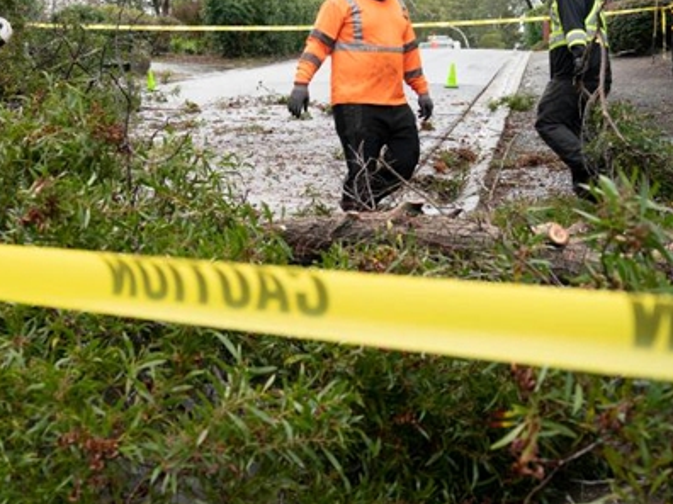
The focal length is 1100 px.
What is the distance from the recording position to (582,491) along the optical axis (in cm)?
339

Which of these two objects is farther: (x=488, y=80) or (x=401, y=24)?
(x=488, y=80)

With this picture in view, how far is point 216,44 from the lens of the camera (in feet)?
95.7

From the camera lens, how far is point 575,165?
7.48 meters

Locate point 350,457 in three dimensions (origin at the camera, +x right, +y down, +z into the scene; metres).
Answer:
(0.04, 0.65, 3.51)

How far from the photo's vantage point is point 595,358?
6.96 feet

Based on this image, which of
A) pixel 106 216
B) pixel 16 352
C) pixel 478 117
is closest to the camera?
pixel 16 352

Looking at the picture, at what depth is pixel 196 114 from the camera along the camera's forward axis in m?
13.7

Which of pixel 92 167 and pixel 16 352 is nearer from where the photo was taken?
pixel 16 352

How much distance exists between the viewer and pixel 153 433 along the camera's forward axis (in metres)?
3.08

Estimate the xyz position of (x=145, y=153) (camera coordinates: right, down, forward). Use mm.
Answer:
(-781, -403, 4436)

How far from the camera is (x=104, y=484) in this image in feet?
10.0

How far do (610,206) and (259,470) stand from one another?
4.06ft

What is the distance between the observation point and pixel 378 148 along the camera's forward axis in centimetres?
677

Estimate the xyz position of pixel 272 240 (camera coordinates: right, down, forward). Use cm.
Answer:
(-24, -4, 410)

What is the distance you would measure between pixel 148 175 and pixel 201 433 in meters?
1.53

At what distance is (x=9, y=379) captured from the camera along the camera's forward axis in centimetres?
322

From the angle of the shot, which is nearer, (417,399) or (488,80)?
(417,399)

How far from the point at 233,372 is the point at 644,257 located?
1.22m

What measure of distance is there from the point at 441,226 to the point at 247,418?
1.58 metres

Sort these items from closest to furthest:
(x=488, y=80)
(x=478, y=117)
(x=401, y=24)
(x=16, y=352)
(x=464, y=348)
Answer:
(x=464, y=348) → (x=16, y=352) → (x=401, y=24) → (x=478, y=117) → (x=488, y=80)

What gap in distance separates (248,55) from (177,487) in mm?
26905

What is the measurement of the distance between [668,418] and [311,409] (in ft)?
3.21
